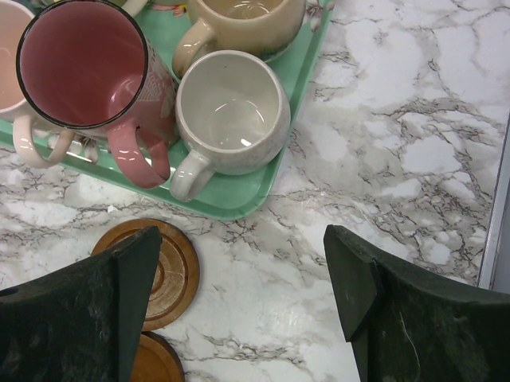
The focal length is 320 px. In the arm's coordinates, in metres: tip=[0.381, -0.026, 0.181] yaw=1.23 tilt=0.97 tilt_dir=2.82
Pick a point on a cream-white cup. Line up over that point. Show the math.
Cream-white cup: pixel (233, 109)
Where the gripper would land: (252, 224)
Error right in the picture ≈ -0.018 m
Error up in the picture ≈ 0.113 m
Picture right, in the arm's axes = (cos(yaw), sin(yaw)) = (cos(1.23), sin(1.23)) = (0.334, 0.942)
Picture up, in the arm's axes = (-sin(yaw), cos(yaw)) = (-0.942, 0.334)
Move = error right * picture right + error up * picture up = -0.018 * (0.334, 0.942) + 0.113 * (-0.942, 0.334) = (-0.112, 0.021) m
New position = tip + move = (0.381, -0.026) + (-0.112, 0.021) = (0.269, -0.005) m
Distance to move = sqrt((-0.112)^2 + 0.021^2) = 0.114 m
Lined up before moving (within 0.02 m)? 0.114 >= 0.02, so no
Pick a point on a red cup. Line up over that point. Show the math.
Red cup: pixel (92, 76)
Where the gripper would land: (252, 224)
Error right in the picture ≈ -0.131 m
Error up in the picture ≈ 0.127 m
Picture right, in the arm's axes = (cos(yaw), sin(yaw)) = (cos(1.23), sin(1.23)) = (0.334, 0.942)
Picture up, in the arm's axes = (-sin(yaw), cos(yaw)) = (-0.942, 0.334)
Move = error right * picture right + error up * picture up = -0.131 * (0.334, 0.942) + 0.127 * (-0.942, 0.334) = (-0.163, -0.081) m
New position = tip + move = (0.381, -0.026) + (-0.163, -0.081) = (0.218, -0.107) m
Distance to move = sqrt((-0.163)^2 + (-0.081)^2) = 0.182 m
Lined up before moving (within 0.02 m)? 0.182 >= 0.02, so no
